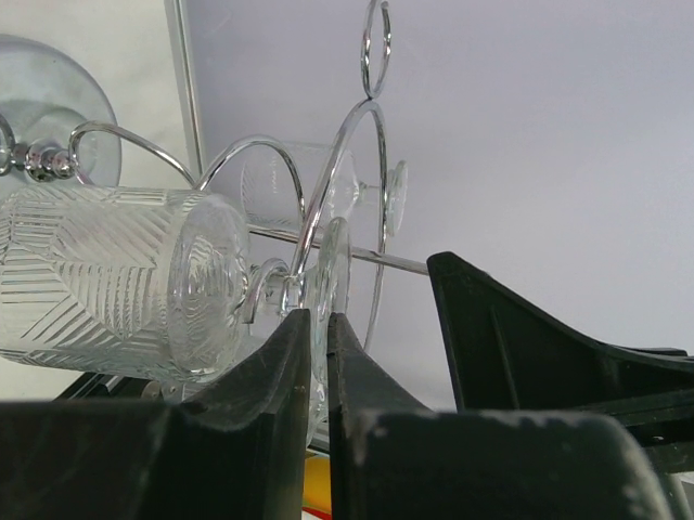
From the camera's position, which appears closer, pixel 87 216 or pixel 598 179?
pixel 87 216

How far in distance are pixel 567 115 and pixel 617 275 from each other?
0.198 meters

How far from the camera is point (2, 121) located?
275 mm

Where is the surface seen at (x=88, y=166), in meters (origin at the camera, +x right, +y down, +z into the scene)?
(-0.194, -0.070, 0.346)

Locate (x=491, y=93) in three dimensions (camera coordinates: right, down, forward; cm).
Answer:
(13.9, -15.9, 45.3)

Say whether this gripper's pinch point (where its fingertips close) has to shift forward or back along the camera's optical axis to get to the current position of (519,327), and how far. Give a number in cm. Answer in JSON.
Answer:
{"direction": "forward", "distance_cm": 5.8}

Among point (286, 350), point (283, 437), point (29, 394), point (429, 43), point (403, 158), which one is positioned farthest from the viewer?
point (403, 158)

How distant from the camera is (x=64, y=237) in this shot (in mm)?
146

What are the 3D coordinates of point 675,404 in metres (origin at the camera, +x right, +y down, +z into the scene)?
(0.123, 0.054, 0.176)

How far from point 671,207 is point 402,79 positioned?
11.71 inches

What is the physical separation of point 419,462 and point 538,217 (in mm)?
521

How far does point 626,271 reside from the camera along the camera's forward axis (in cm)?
52.2

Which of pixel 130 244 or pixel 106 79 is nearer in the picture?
pixel 130 244

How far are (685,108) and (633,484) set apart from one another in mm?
502

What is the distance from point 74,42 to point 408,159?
1.057ft

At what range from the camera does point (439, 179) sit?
51.5 cm

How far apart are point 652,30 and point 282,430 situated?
0.468 m

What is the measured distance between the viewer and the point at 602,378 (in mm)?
190

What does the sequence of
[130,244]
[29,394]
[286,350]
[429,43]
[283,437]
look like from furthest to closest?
[429,43] → [29,394] → [130,244] → [286,350] → [283,437]

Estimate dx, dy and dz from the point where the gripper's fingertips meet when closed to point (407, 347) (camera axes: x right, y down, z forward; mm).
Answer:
(94, 105, 520)

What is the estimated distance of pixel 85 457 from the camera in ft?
0.101

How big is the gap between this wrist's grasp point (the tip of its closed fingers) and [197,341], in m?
0.041

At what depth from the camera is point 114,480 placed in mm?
30

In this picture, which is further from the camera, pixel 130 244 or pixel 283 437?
pixel 130 244

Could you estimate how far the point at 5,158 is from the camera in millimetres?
280

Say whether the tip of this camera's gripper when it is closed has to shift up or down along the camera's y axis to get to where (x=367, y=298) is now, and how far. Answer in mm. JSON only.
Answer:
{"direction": "down", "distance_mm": 33}

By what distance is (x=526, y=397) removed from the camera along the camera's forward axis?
20.2cm
